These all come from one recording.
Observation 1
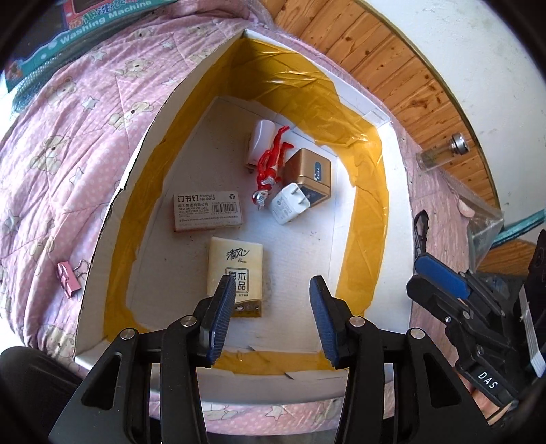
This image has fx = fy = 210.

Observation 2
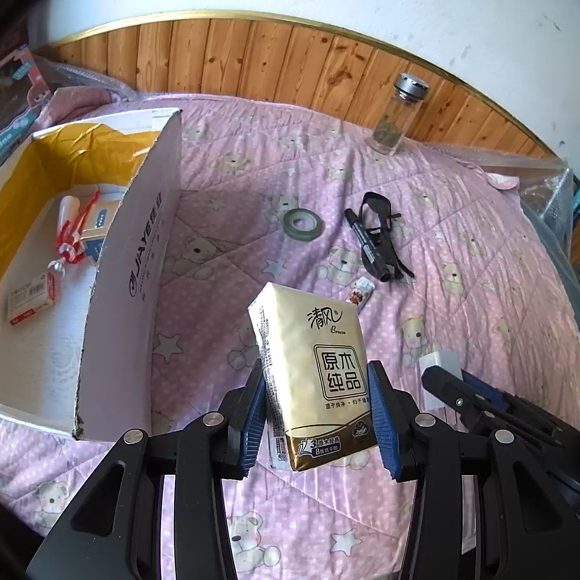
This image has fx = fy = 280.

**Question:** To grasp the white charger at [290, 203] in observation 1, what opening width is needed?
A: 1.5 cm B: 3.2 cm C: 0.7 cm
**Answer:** B: 3.2 cm

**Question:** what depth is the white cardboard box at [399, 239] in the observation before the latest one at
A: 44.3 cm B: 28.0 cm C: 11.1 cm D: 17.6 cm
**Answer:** D: 17.6 cm

